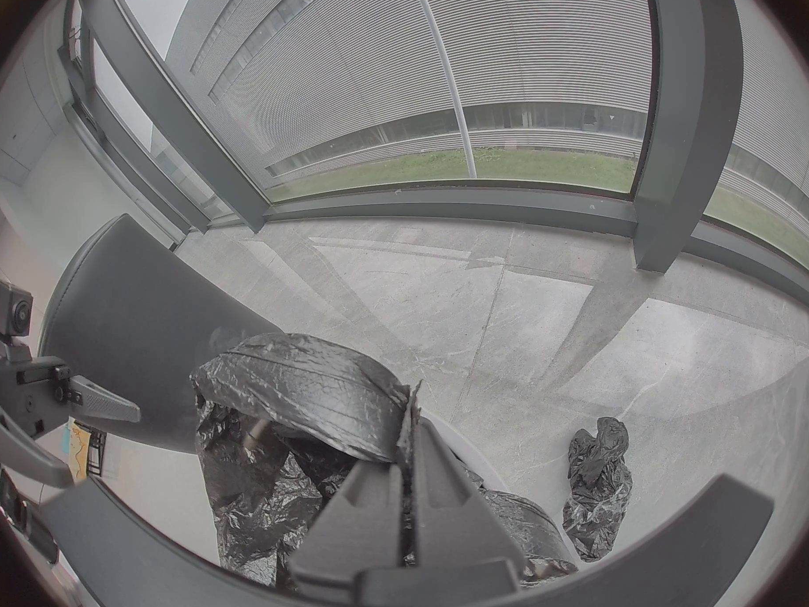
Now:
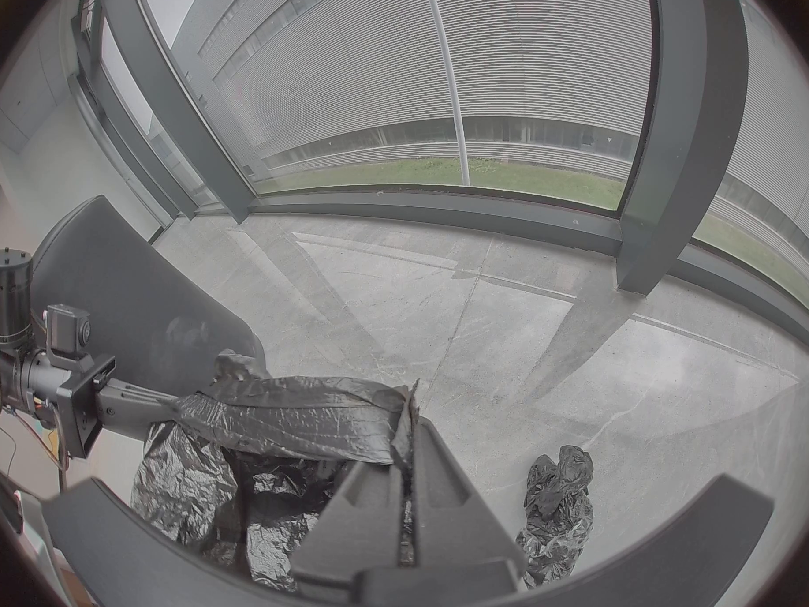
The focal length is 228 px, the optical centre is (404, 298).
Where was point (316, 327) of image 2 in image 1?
[350, 327]
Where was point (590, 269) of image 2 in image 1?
[609, 251]
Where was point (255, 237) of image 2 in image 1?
[274, 246]
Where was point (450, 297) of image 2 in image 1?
[479, 288]
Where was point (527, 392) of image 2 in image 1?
[561, 372]
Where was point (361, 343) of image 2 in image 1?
[398, 339]
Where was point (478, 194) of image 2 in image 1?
[495, 186]
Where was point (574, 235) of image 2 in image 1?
[591, 220]
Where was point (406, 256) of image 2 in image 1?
[431, 251]
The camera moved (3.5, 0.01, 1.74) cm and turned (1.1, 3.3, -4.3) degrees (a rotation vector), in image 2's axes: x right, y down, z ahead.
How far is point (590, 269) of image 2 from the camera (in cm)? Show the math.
Same point in image 1: (609, 251)
Lens distortion: too large to triangulate
Depth ≈ 35.5 cm
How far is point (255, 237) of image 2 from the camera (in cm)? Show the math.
Same point in image 1: (274, 246)
Lens distortion: too large to triangulate
Depth ≈ 79.9 cm
